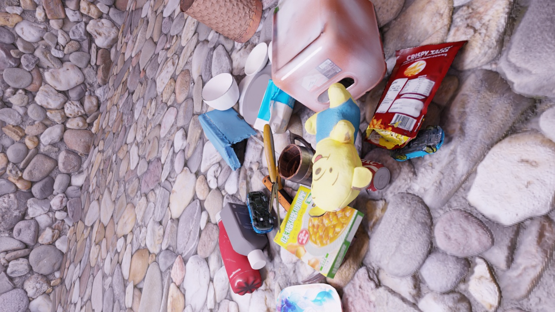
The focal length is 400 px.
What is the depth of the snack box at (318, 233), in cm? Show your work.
Opposite edges: (351, 207), (319, 273)
True size: about 14.2 cm
Size in pixels = sqrt((351 - 319)^2 + (273 - 207)^2) = 73 px
Distance = focal length * true size / size in pixels = 400 * 14.2 / 73 = 77.8 cm
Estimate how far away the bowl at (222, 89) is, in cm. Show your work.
Opposite edges: (201, 92), (239, 92)
True size: about 11.5 cm
Size in pixels = 239 - 201 = 38 px
Distance = focal length * true size / size in pixels = 400 * 11.5 / 38 = 121.1 cm
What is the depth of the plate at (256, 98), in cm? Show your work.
Opposite edges: (270, 64), (248, 123)
True size: about 17.5 cm
Size in pixels = sqrt((270 - 248)^2 + (123 - 64)^2) = 63 px
Distance = focal length * true size / size in pixels = 400 * 17.5 / 63 = 111.1 cm
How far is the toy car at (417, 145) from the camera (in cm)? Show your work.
Opposite edges: (396, 160), (441, 128)
True size: about 9.5 cm
Size in pixels = sqrt((441 - 396)^2 + (160 - 128)^2) = 55 px
Distance = focal length * true size / size in pixels = 400 * 9.5 / 55 = 69.1 cm
